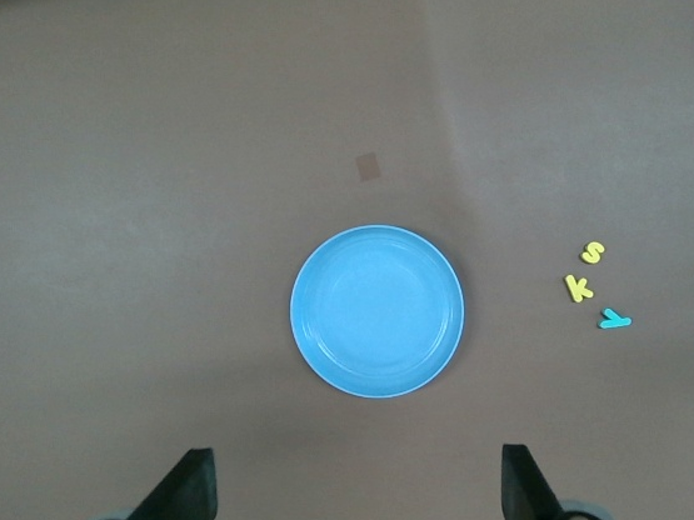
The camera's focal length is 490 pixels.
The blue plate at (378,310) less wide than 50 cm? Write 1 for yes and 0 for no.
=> 1
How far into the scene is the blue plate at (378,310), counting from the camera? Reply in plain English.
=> About 56.8 cm from the camera.
